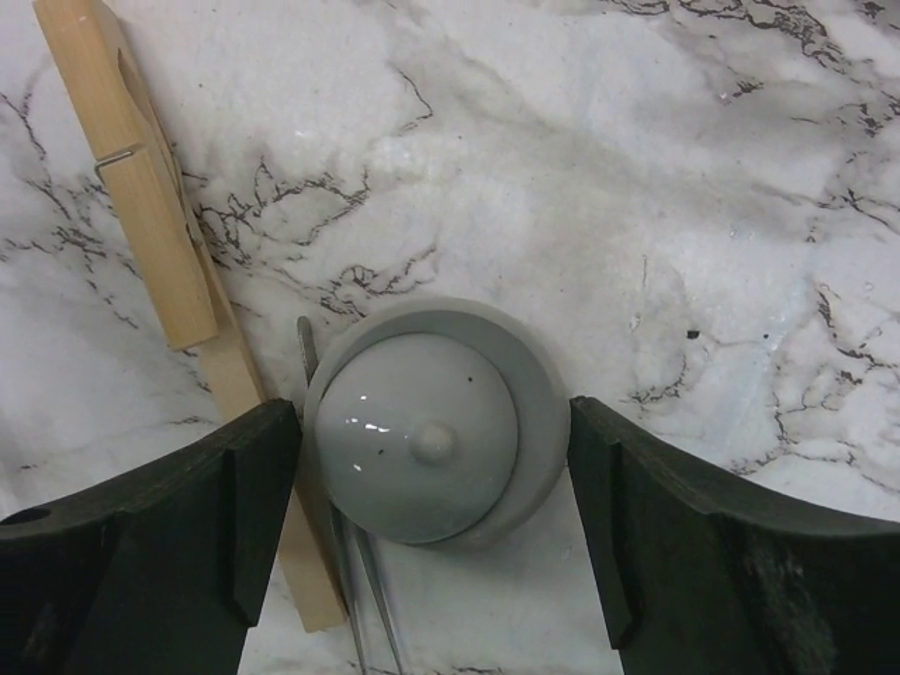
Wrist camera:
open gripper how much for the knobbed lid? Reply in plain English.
roughly 4.7 centimetres
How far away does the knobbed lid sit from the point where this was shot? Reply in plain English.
That's 12.5 centimetres.
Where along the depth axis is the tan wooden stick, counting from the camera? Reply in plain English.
That's 13.4 centimetres.
